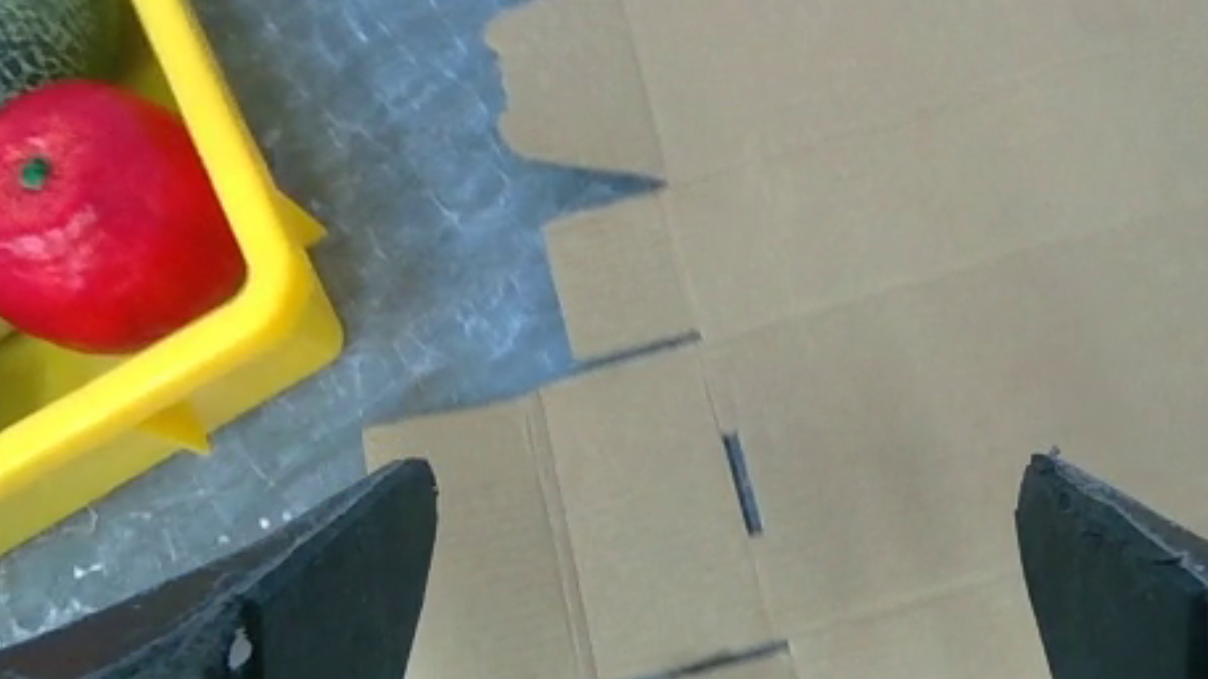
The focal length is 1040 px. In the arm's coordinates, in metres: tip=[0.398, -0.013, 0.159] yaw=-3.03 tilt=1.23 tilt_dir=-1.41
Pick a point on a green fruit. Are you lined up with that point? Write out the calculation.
Green fruit: pixel (11, 9)
Where the gripper would land if it went straight down: (793, 602)
Gap right in the picture ≈ -0.209 m
Gap up in the picture ≈ 0.159 m
Picture right, in the arm's axes = (cos(yaw), sin(yaw)) = (cos(-3.03), sin(-3.03)) = (-0.994, -0.111)
Picture up, in the arm's axes = (-sin(yaw), cos(yaw)) = (0.111, -0.994)
Move = gap right × picture right + gap up × picture up = -0.209 × (-0.994, -0.111) + 0.159 × (0.111, -0.994) = (0.225, -0.135) m
Target = tip + move = (0.398, -0.013) + (0.225, -0.135) = (0.623, -0.148) m
Distance to move = √(0.225² + (-0.135)²) = 0.262 m
Lined up (within 0.02 m)? 0.262 ≥ 0.02, so no
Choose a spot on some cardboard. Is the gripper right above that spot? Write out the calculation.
Cardboard: pixel (974, 220)
Where the gripper would land if it went straight down: (793, 602)
Gap right in the picture ≈ 0.058 m
Gap up in the picture ≈ 0.110 m
Picture right, in the arm's axes = (cos(yaw), sin(yaw)) = (cos(-3.03), sin(-3.03)) = (-0.994, -0.111)
Picture up, in the arm's axes = (-sin(yaw), cos(yaw)) = (0.111, -0.994)
Move = gap right × picture right + gap up × picture up = 0.058 × (-0.994, -0.111) + 0.110 × (0.111, -0.994) = (-0.045, -0.116) m
Target = tip + move = (0.398, -0.013) + (-0.045, -0.116) = (0.353, -0.129) m
Distance to move = √((-0.045)² + (-0.116)²) = 0.124 m
Lined up (within 0.02 m)? 0.124 ≥ 0.02, so no
